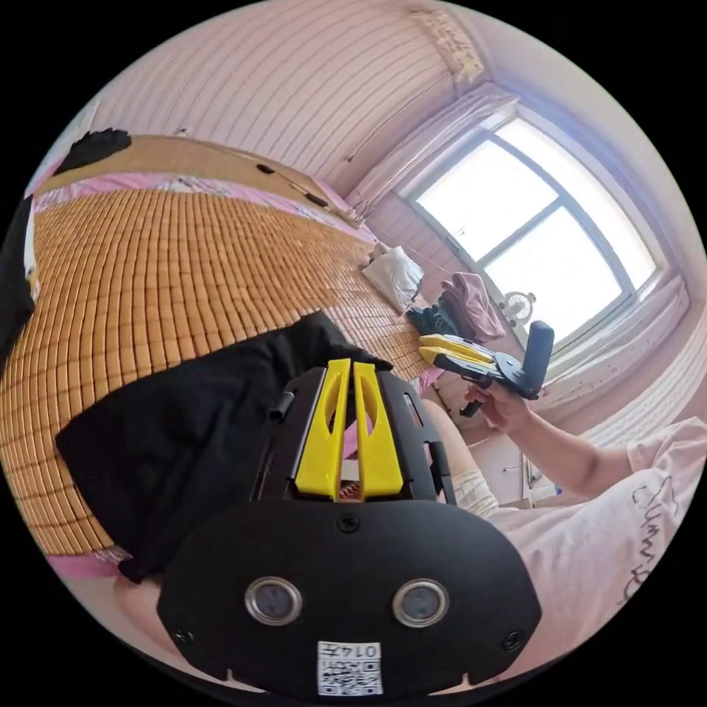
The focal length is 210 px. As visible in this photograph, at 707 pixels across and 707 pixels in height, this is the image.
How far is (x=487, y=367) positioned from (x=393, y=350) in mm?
398

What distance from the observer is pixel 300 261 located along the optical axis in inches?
23.08

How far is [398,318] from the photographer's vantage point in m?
0.812

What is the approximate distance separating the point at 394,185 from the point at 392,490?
235.4 centimetres

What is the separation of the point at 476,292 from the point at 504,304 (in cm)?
87.5

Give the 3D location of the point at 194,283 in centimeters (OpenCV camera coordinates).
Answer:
(-31.2, -14.7, 31.0)

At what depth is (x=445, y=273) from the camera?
161.8 centimetres

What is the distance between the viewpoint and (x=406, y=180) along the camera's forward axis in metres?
1.583

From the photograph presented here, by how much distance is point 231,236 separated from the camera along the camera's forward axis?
1.445 feet

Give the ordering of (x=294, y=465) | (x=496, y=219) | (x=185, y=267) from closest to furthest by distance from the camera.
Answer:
(x=294, y=465)
(x=185, y=267)
(x=496, y=219)

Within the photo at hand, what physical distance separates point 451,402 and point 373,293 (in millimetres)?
1487

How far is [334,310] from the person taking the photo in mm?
551

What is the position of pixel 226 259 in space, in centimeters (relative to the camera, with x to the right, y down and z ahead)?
(-30.2, -23.5, 39.4)

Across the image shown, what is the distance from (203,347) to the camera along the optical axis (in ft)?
0.901

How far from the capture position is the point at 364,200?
5.629 ft

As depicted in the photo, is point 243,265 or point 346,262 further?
point 346,262

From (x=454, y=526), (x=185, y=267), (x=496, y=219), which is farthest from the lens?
(x=496, y=219)

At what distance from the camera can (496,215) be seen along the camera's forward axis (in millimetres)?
1362

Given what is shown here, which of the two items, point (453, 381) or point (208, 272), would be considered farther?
point (453, 381)

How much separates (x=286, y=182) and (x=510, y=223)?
186.4 cm

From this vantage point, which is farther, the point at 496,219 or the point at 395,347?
the point at 496,219

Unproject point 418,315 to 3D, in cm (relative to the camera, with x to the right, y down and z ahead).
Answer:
(26.8, -19.4, 85.8)

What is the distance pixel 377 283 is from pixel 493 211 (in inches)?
66.35
